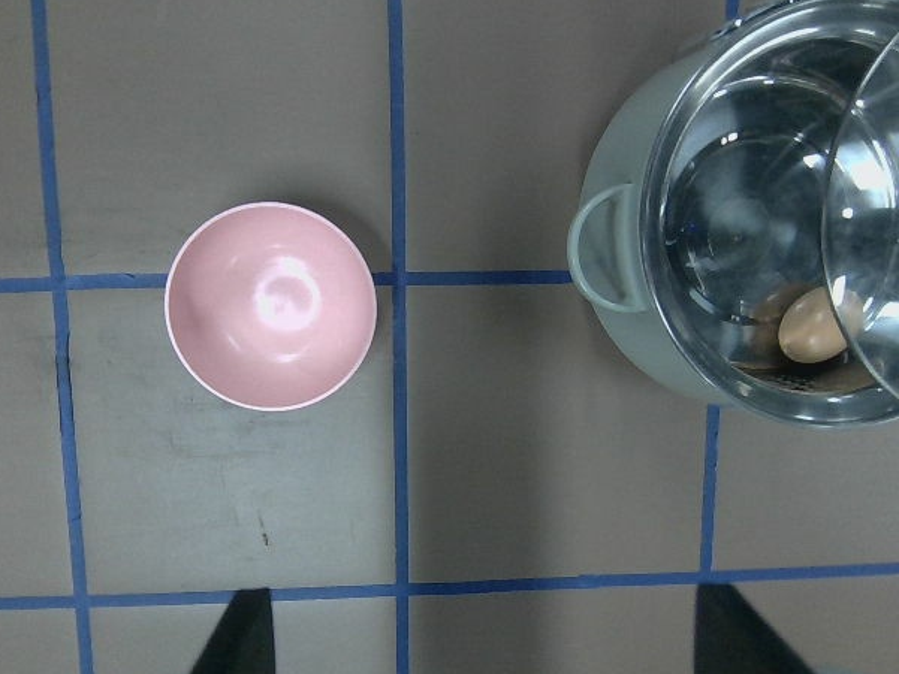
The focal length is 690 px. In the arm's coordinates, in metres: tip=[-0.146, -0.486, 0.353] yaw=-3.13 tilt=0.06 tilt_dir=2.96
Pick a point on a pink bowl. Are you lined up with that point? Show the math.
Pink bowl: pixel (268, 295)
Where the gripper would land: (413, 375)
Offset right in the picture ≈ -0.102 m
Offset up in the picture ≈ 0.061 m
Picture right, in the arm's axes = (cos(yaw), sin(yaw)) = (cos(-3.13), sin(-3.13)) = (-1.000, -0.012)
Picture up, in the arm's axes = (-sin(yaw), cos(yaw)) = (0.012, -1.000)
Move = offset right * picture right + offset up * picture up = -0.102 * (-1.000, -0.012) + 0.061 * (0.012, -1.000) = (0.103, -0.060) m
Goal = tip + move = (-0.146, -0.486) + (0.103, -0.060) = (-0.043, -0.546) m
Distance to move = sqrt(0.103^2 + (-0.060)^2) = 0.119 m
Lined up (within 0.02 m)? 0.119 >= 0.02, so no
